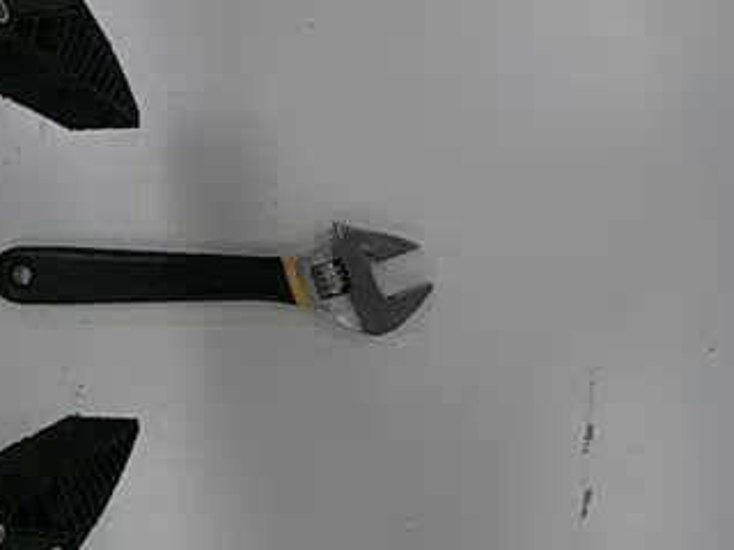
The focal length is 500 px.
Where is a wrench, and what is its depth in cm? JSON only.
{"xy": [322, 280], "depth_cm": 22.4}
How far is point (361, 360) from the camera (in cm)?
24.1
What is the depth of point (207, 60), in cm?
21.7
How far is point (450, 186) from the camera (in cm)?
23.4
